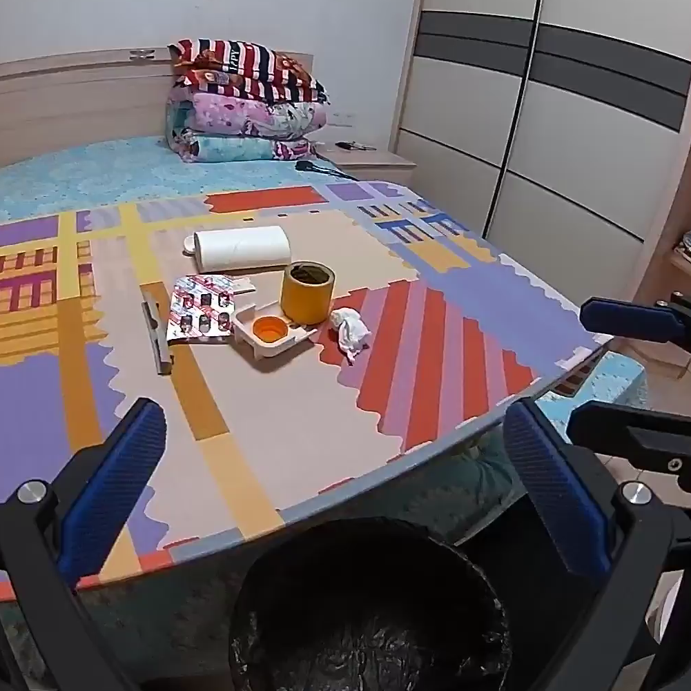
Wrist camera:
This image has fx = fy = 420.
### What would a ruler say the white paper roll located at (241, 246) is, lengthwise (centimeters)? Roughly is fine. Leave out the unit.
11

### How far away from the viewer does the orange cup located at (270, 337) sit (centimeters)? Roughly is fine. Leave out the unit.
36

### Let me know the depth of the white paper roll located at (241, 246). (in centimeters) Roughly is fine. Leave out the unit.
44

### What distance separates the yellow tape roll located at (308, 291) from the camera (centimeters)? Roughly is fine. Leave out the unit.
37

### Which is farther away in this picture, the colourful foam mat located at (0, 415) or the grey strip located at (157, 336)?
grey strip

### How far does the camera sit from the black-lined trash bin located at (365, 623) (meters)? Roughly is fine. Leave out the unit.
0.37

